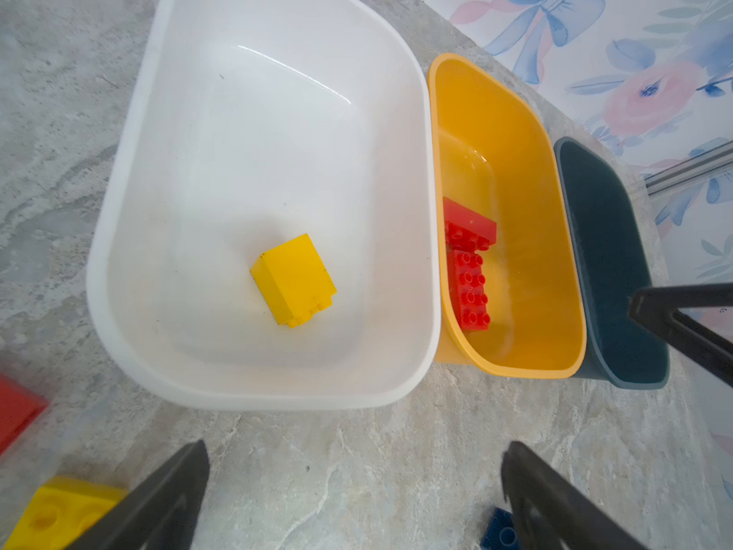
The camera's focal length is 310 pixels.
Depth check: is the point at 352,279 in front of the point at 610,92 from the camera's point of view?

yes

quick q: the point at 154,499 under 0.12 metres from the cam?

yes

Between the point at 102,66 and the point at 237,90, which is further from where the shot was taken?

the point at 237,90

Any idea how far the point at 610,92 is from the point at 352,279?

roughly 0.583 metres

The point at 587,187 — depth?

roughly 0.413 metres

